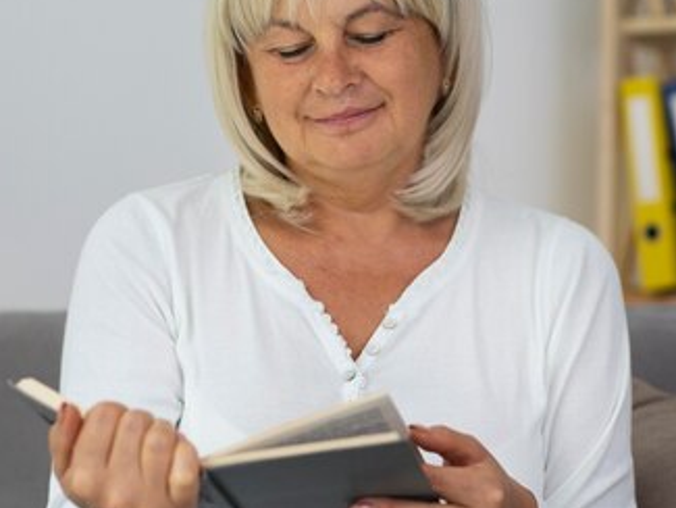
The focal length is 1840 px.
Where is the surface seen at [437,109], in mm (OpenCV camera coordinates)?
(96, -139, 1759)

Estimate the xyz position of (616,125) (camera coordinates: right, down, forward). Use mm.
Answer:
(489, -225, 3206)

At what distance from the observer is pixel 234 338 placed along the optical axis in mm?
1582

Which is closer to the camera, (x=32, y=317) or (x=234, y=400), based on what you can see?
(x=234, y=400)

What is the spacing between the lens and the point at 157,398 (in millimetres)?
1531

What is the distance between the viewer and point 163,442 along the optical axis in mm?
1186

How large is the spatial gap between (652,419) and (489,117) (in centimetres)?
149

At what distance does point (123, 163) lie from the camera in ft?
10.4

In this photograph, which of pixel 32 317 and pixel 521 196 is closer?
pixel 32 317

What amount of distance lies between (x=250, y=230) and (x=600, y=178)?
5.42 ft

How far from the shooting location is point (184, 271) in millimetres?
1607

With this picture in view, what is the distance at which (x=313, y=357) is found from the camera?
1.59 meters

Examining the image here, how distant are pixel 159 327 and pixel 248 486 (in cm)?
39

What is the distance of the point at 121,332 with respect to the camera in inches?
60.9

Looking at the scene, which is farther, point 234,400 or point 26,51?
point 26,51

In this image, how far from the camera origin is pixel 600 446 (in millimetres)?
1603

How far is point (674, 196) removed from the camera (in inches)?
124

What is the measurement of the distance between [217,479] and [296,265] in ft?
1.58

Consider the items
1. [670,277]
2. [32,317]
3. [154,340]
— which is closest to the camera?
[154,340]

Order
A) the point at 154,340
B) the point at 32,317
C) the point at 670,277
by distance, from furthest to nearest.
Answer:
1. the point at 670,277
2. the point at 32,317
3. the point at 154,340

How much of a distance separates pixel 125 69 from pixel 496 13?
0.68 meters

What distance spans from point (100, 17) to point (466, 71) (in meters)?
1.56

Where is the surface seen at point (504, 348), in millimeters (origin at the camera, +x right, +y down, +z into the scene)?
(148, 84, 1629)
